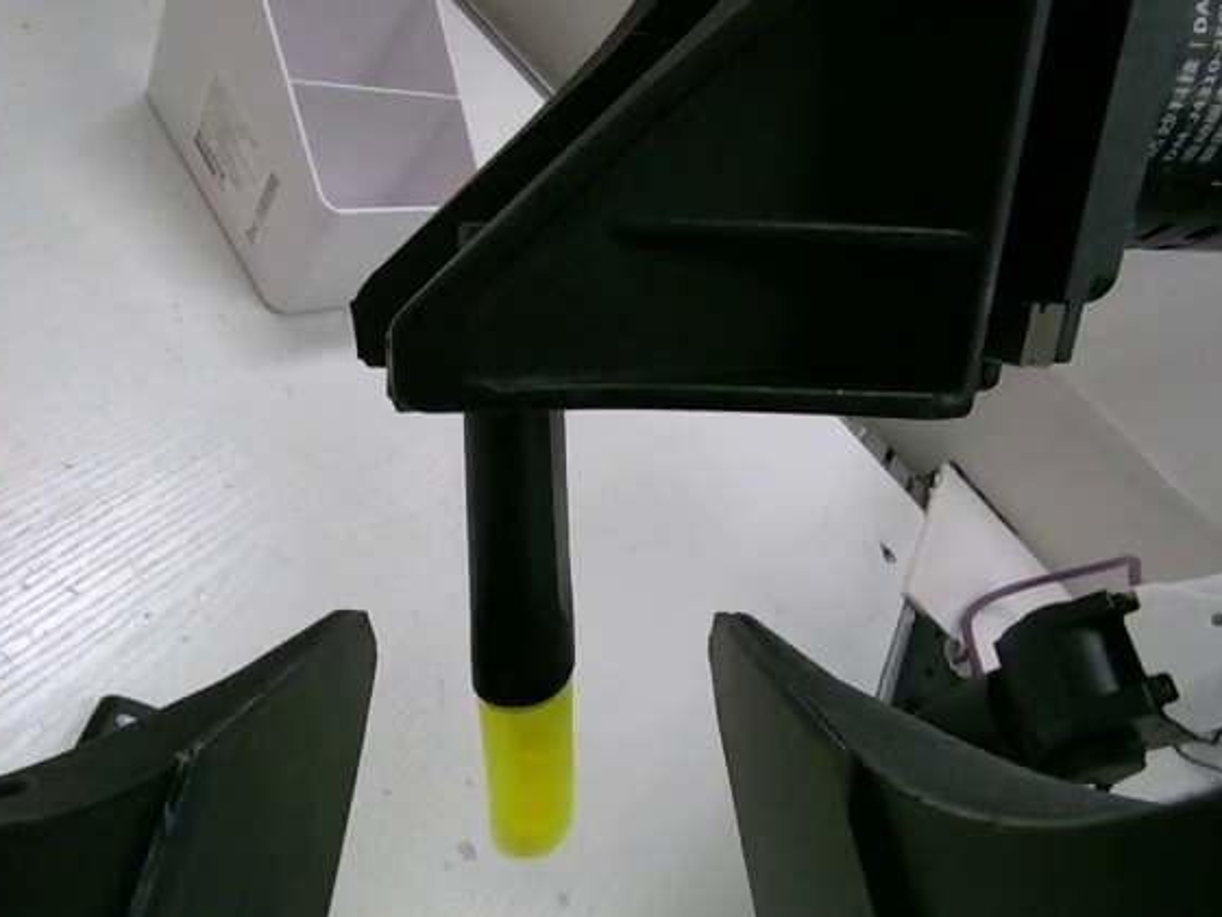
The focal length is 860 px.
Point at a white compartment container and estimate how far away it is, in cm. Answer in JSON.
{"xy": [312, 114], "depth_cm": 35.5}
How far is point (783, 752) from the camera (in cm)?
10.1
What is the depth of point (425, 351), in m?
0.11
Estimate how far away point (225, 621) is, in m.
0.32
